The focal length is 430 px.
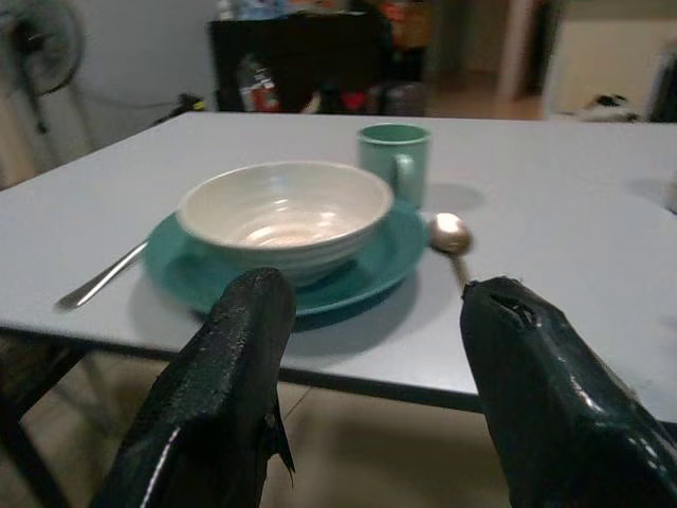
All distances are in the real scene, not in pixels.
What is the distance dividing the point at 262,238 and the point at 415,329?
14.9cm

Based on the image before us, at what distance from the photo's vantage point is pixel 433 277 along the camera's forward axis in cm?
37.5

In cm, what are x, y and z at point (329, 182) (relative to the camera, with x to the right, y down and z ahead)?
(-1.2, -6.4, 38.9)

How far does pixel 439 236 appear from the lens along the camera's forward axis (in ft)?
1.326

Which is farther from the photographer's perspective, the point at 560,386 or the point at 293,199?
the point at 293,199

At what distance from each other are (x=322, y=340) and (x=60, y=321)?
0.215 meters

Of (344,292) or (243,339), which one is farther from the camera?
(344,292)

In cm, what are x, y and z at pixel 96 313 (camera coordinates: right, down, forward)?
(-20.3, 5.0, 35.1)

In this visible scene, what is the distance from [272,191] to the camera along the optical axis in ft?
1.290

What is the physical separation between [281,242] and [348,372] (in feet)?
0.429

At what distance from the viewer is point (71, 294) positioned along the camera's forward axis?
14.61 inches

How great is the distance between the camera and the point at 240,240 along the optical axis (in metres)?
0.363

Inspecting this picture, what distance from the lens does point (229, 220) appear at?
0.367 meters

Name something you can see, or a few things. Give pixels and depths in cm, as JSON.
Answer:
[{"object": "bowl", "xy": [282, 216], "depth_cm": 38.6}]

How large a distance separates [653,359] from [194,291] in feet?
1.097

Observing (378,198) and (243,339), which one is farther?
(378,198)

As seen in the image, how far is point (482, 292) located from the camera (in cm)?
8.8

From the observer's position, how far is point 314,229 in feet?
1.241
